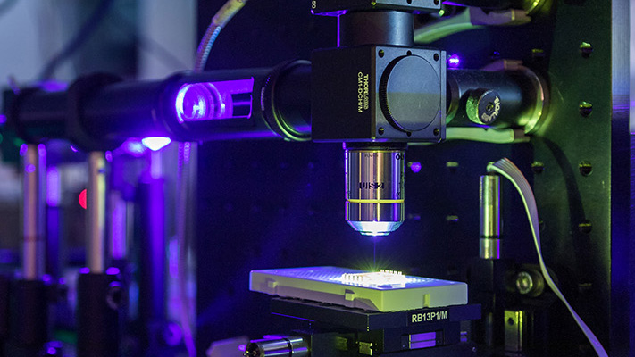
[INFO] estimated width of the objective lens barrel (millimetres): 24
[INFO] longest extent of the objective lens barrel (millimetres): 37
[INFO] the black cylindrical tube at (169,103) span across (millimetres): 30
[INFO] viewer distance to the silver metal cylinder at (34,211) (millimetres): 970
